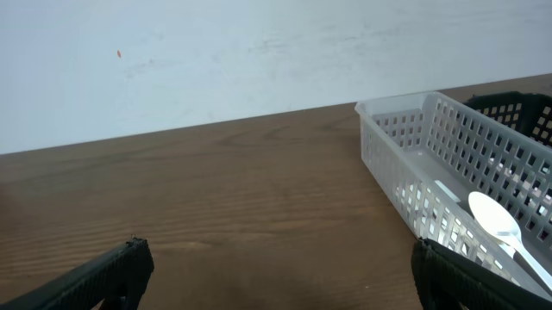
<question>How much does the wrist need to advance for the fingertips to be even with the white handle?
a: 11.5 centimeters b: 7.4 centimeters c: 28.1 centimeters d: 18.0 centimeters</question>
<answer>a</answer>
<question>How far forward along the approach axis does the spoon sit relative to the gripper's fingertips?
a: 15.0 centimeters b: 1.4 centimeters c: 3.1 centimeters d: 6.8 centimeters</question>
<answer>a</answer>
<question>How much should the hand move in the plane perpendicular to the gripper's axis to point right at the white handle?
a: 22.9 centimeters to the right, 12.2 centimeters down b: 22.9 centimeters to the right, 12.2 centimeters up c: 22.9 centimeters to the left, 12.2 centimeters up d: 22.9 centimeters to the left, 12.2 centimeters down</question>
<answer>a</answer>
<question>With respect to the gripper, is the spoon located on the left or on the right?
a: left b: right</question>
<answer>b</answer>
